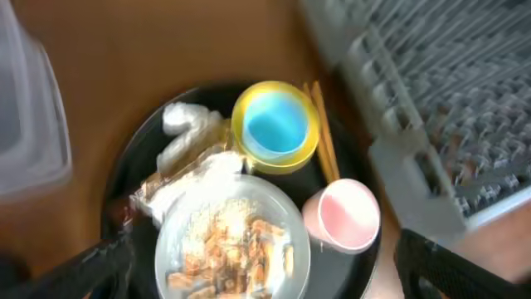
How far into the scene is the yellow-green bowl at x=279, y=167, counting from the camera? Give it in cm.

33.3 cm

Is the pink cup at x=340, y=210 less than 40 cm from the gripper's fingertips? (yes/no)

yes

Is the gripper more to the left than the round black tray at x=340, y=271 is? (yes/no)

yes

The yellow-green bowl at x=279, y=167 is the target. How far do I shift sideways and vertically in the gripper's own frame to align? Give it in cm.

right 1.6 cm, then down 9.4 cm

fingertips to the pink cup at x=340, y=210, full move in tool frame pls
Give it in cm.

right 9.5 cm, then down 14.7 cm, then forward 20.3 cm

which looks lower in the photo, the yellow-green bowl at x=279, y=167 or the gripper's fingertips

the gripper's fingertips

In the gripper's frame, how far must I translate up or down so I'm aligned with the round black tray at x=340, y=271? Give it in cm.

down 23.8 cm

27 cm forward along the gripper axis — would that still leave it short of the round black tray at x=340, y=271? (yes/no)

no

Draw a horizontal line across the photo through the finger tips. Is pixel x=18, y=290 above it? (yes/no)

no

